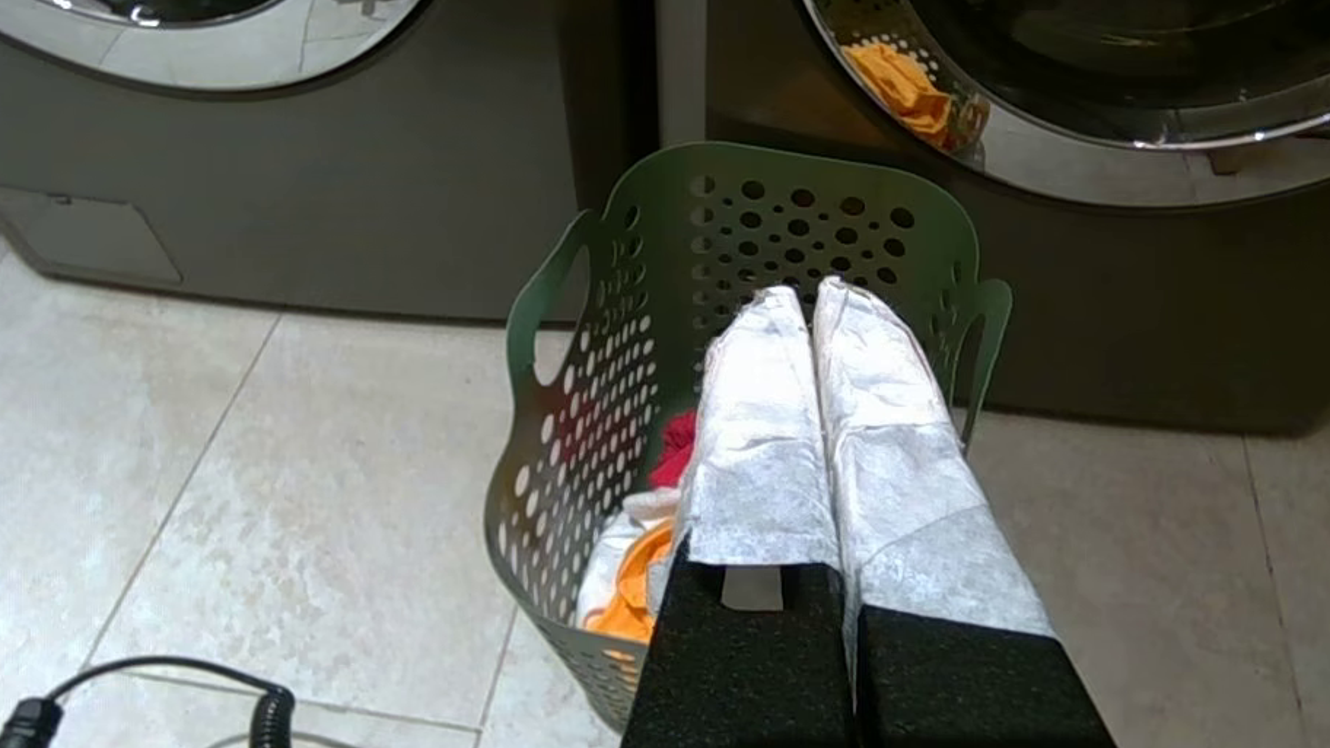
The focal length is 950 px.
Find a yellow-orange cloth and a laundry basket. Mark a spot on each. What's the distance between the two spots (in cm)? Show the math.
Yellow-orange cloth: pixel (893, 73), depth ≈ 65.8 cm
Laundry basket: pixel (731, 219), depth ≈ 77.5 cm
Offset across the image ≈ 14.2 cm
Depth offset = 77.5 - 65.8 = 11.7 cm
Straight-line distance = sqrt(offset across the image^2 + depth offset^2) = sqrt(14.2^2 + 11.7^2) = 18.4 cm
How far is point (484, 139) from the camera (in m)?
0.793
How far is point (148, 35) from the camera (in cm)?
71.4
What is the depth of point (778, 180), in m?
0.744
